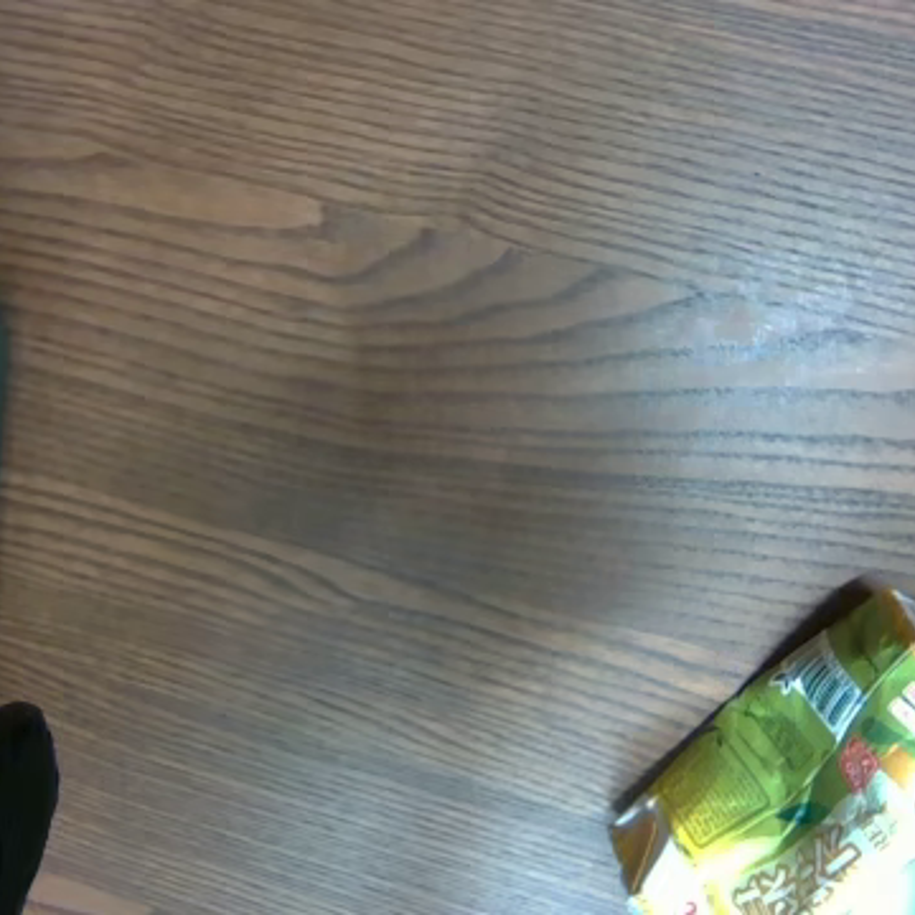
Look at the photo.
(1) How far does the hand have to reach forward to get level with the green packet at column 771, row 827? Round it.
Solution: about 11 cm
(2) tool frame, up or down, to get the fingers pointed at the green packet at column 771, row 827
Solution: down
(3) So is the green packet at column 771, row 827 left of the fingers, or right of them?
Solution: right
